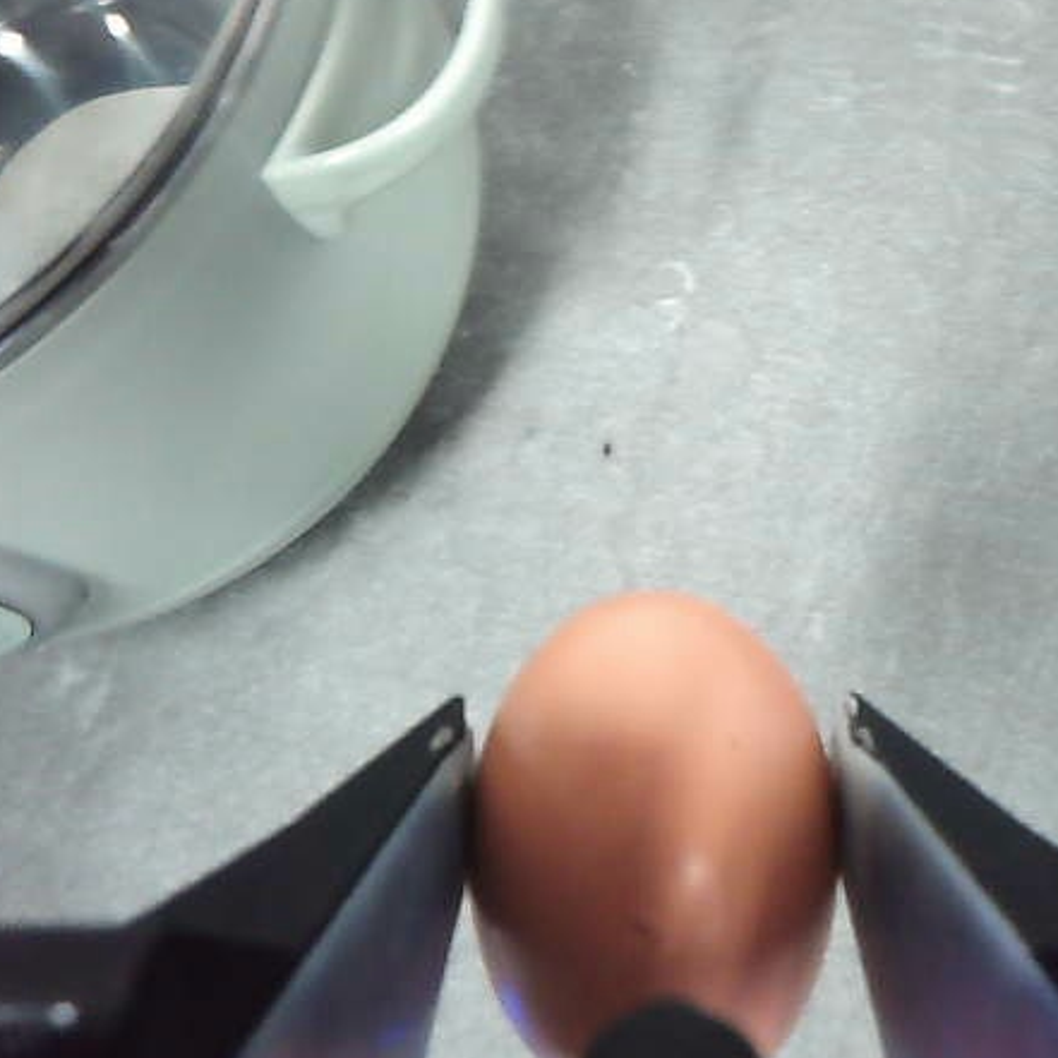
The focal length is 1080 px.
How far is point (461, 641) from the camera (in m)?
0.30
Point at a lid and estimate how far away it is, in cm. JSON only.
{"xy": [41, 75], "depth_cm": 34.3}
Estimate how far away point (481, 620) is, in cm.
30.4
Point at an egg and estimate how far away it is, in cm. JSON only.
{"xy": [653, 845], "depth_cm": 10.2}
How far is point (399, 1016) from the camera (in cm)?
10.0
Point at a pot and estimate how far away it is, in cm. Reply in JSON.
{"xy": [181, 171], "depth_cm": 19.3}
